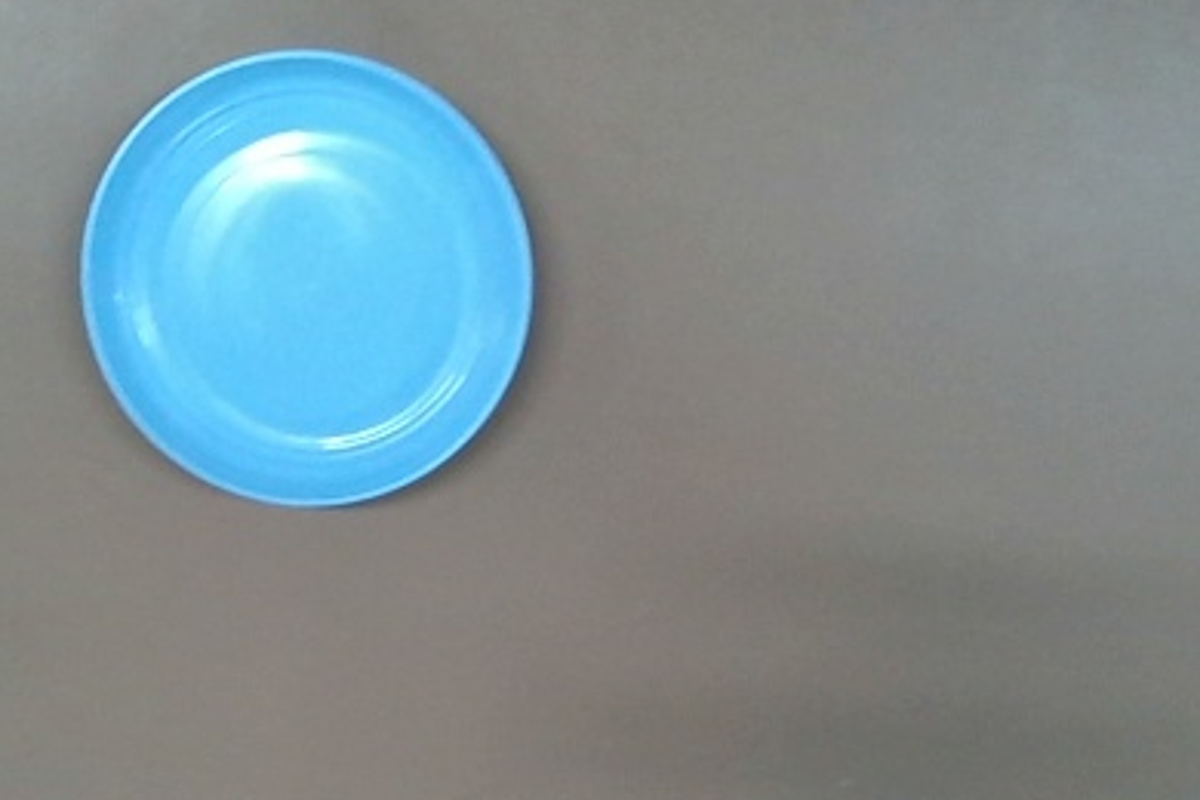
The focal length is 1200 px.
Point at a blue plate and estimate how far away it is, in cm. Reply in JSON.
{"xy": [309, 244], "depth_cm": 54.3}
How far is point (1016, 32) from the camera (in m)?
0.518
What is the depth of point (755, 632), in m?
0.580
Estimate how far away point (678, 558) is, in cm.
57.3
